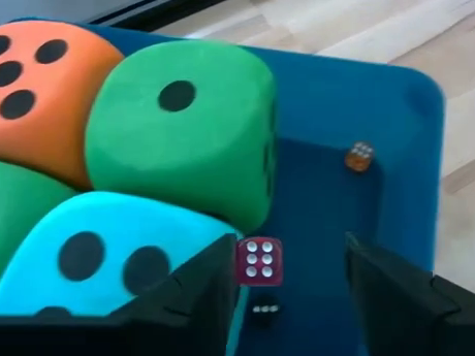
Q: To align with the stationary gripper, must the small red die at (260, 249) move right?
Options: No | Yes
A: Yes
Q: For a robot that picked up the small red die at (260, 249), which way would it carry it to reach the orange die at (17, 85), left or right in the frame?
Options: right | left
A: left
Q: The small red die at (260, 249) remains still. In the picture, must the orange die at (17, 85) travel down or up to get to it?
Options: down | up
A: down
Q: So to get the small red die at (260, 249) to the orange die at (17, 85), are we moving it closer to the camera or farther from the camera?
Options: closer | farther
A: farther
